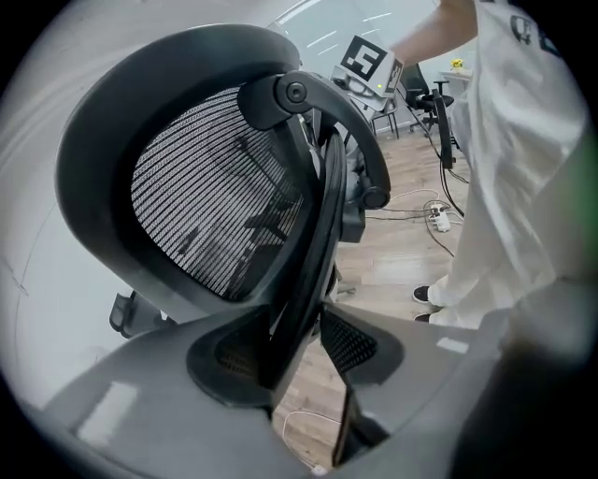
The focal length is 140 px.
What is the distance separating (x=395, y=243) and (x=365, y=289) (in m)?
0.42

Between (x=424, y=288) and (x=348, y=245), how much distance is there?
0.68 metres

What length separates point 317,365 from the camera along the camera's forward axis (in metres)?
0.76

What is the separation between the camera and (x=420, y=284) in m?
0.70

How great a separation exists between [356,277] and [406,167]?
55.14 inches

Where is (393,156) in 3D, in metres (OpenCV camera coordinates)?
(1.288, -1.068, 1.500)

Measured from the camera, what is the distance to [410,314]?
2.134 feet

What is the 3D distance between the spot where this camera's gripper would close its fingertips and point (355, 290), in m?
0.99

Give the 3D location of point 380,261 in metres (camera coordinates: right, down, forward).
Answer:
(0.627, 0.182, 0.951)

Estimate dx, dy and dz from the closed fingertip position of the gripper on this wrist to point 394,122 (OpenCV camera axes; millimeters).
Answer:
(1473, -1794, 1400)

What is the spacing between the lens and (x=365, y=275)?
961 millimetres

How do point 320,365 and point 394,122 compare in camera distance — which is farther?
point 394,122

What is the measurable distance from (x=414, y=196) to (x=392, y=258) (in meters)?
0.67

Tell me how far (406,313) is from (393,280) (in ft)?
0.78

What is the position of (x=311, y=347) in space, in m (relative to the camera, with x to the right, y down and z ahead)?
(0.107, 0.796, 0.858)

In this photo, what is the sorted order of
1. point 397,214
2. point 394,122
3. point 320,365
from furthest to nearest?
point 394,122 → point 397,214 → point 320,365

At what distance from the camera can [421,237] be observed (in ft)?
2.80

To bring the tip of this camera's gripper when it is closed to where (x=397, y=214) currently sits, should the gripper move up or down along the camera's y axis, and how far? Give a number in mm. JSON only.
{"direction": "up", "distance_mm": 250}

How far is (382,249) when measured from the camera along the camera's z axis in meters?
0.99

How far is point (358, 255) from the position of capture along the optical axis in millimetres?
1085

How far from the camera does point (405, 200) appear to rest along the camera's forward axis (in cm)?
108.9

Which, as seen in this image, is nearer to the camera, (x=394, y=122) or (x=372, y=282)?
(x=372, y=282)

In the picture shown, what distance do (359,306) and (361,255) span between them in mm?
397

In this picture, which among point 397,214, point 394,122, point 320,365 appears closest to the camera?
point 320,365

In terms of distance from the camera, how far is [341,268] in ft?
3.65
